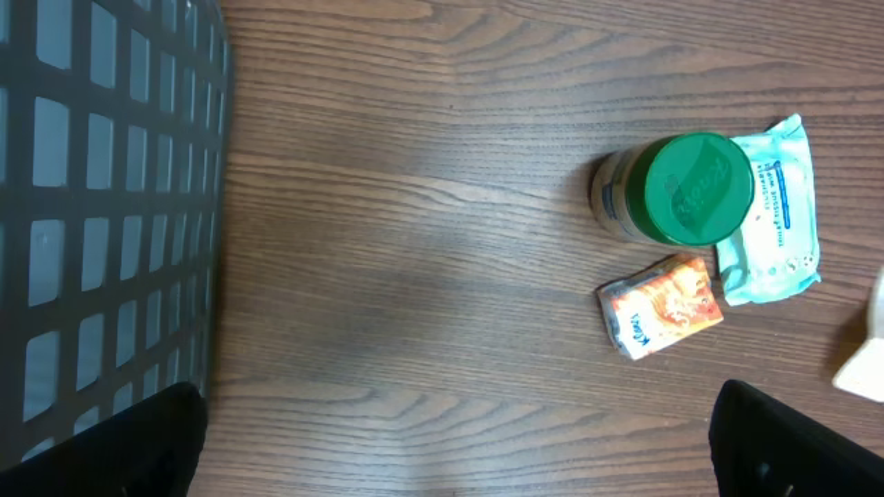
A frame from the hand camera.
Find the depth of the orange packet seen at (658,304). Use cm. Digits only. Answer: 31.6
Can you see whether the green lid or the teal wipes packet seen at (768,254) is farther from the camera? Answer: teal wipes packet
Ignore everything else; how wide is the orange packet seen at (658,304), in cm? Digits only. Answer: 5.4
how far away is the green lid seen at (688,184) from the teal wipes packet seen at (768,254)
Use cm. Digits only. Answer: 13.5
